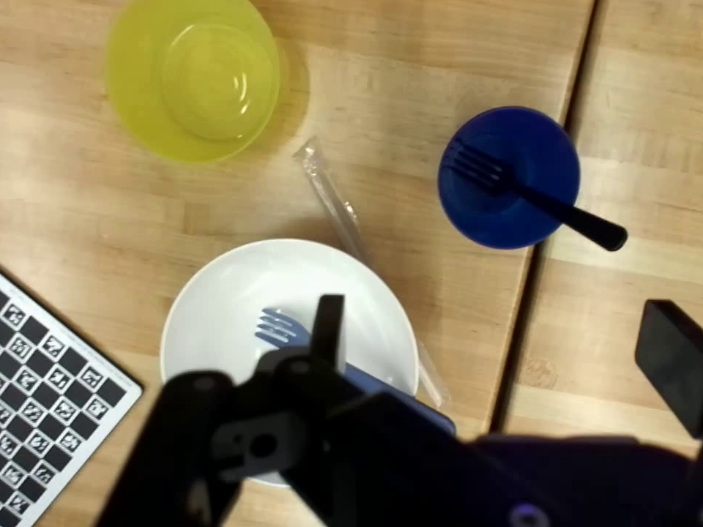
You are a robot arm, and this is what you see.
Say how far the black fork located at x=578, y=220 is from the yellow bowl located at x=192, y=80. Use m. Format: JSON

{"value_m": 0.296}

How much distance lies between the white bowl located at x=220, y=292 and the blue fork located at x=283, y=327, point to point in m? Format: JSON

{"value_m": 0.056}

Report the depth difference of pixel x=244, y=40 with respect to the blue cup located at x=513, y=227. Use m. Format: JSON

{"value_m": 0.070}

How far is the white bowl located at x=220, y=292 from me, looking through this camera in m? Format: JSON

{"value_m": 0.395}

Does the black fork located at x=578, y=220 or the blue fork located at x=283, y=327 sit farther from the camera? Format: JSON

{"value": "blue fork"}

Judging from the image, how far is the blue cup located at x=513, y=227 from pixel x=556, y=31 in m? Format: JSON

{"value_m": 0.155}

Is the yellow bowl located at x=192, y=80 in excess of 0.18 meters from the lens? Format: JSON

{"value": true}

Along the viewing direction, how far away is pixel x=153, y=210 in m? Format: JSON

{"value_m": 0.436}

